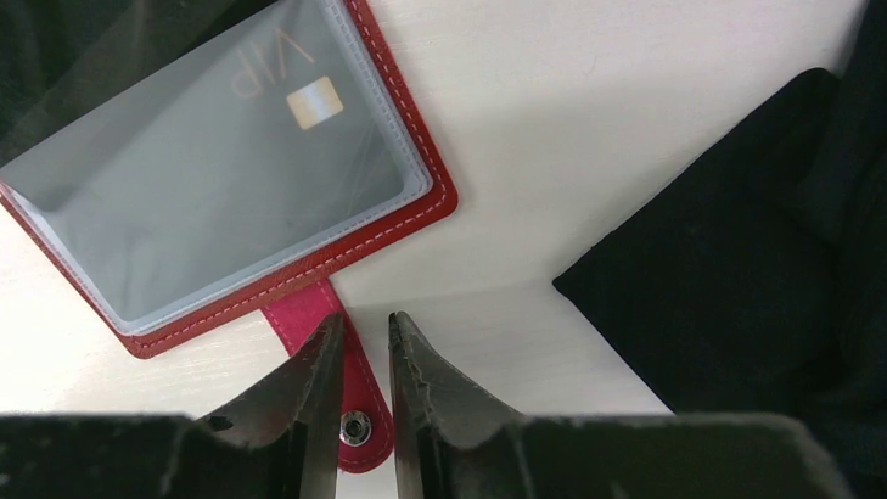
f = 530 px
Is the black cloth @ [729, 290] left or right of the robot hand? right
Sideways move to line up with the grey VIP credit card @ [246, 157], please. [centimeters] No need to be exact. Looks like 3 centimeters left.
